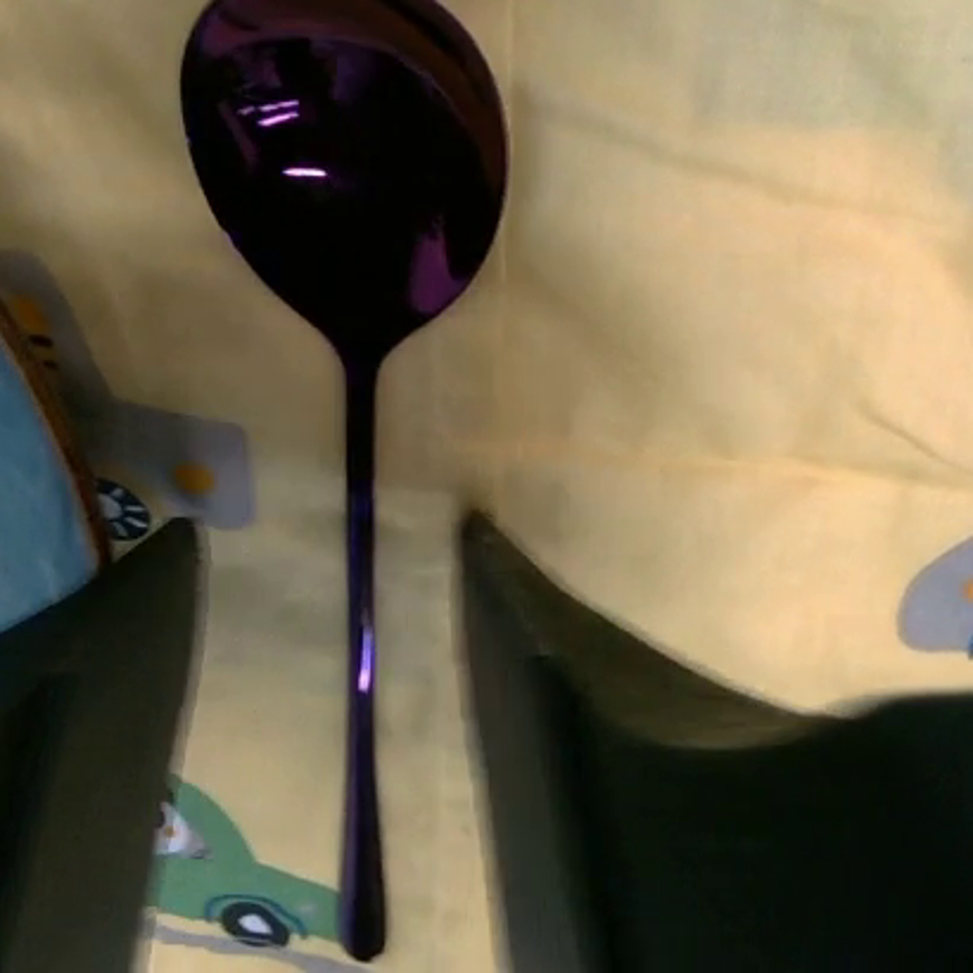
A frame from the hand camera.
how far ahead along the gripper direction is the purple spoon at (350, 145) 0.021 m along the approach axis.
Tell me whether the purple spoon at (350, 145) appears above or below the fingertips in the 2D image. The purple spoon at (350, 145) appears above the fingertips in the 2D image.
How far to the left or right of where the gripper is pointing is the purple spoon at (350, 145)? Should be 0.004 m to the right.
